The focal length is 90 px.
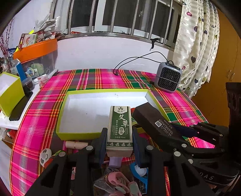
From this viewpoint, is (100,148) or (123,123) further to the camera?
(123,123)

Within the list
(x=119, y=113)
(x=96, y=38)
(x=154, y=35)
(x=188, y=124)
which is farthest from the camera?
(x=154, y=35)

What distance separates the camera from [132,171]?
0.132 metres

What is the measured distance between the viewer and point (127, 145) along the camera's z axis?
3.84 inches

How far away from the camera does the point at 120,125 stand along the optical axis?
11.6 centimetres

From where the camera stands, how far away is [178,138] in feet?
0.330

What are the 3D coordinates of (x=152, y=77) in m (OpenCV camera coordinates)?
(0.198, -0.169, 0.511)

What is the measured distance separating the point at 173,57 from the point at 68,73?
0.741 m

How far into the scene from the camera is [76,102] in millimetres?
269

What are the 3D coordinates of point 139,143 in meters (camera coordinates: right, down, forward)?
(0.020, 0.038, 0.084)

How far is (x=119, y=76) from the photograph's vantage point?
1.476 ft

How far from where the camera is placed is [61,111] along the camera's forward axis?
200mm

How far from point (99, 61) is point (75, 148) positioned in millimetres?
569

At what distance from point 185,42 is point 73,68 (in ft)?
2.804

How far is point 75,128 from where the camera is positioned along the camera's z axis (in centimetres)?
20.4

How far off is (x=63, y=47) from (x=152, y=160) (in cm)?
69.2

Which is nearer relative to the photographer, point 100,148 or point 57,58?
point 100,148
